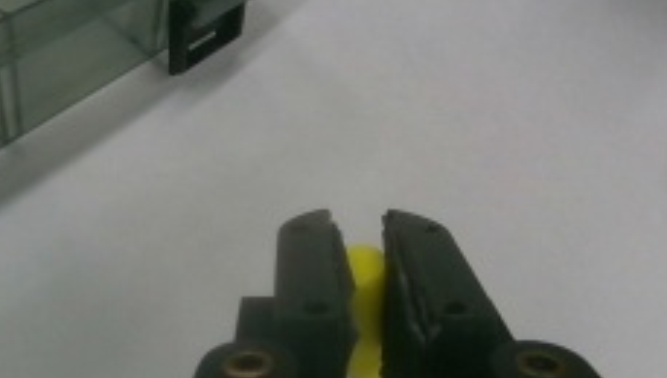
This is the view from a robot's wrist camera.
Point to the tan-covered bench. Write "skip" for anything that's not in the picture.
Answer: skip
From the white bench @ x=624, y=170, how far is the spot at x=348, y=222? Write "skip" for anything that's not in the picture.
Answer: 11.3cm
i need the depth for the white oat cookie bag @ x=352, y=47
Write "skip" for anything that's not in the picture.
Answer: skip
